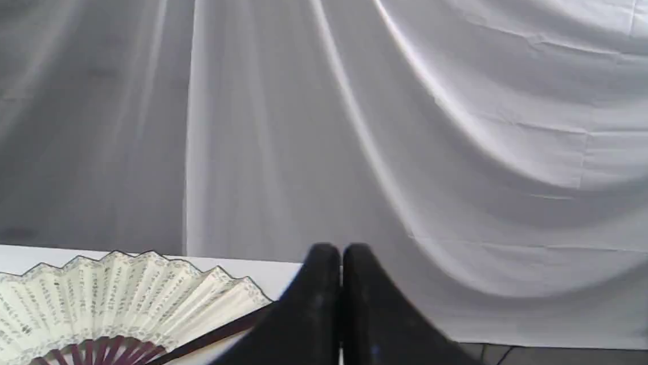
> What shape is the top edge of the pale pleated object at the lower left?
Curved, with a scalloped edge
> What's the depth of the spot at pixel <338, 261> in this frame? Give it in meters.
0.11 m
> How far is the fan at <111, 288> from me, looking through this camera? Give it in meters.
0.80 m
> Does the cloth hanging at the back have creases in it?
Yes, it does.
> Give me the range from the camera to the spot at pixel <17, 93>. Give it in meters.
1.58 m
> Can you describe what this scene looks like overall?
A pale, wrinkled cloth hangs like a curtain across the background. In front of it is a white surface with an open, cream-coloured folding fan on the left. Dark, blurry gripper fingers reach in from the bottom of the view.
